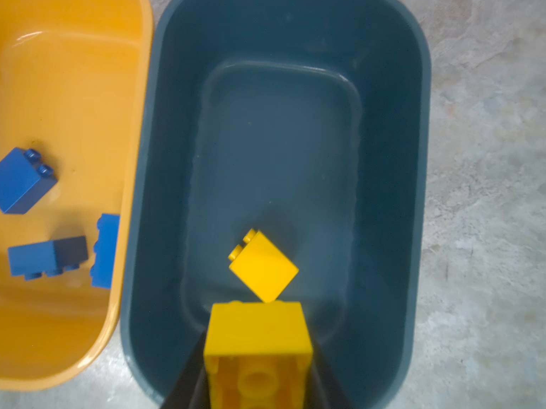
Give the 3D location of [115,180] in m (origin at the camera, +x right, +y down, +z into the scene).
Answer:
(-0.131, -0.019, 0.190)

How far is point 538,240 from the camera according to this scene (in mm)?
218

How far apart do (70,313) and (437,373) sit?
11.97 inches

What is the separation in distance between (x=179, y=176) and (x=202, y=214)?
1.38 inches

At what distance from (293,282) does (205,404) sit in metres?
0.13

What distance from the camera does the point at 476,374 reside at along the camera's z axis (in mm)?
209

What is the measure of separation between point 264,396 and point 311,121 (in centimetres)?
18.0

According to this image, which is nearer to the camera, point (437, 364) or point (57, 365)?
point (57, 365)

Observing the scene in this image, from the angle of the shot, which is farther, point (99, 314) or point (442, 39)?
point (442, 39)

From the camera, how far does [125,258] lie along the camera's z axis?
0.13 m

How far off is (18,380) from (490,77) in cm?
39.6

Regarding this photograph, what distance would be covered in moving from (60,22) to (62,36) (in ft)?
0.03

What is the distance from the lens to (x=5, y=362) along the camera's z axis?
0.430ft

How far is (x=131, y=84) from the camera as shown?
194 mm

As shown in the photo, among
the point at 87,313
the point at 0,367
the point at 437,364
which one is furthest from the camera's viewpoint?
the point at 437,364

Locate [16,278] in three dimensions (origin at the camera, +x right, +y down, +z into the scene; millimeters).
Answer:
(-210, 56, 180)

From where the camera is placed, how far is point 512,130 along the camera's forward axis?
0.725 ft

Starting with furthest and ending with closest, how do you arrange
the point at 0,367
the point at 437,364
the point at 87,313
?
the point at 437,364 > the point at 87,313 > the point at 0,367

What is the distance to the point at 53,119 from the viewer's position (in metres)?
0.19

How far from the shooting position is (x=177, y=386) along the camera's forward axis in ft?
0.21

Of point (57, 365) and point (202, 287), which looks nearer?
point (57, 365)

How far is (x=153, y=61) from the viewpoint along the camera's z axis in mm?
133

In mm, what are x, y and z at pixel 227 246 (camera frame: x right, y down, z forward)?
(-39, 32, 193)
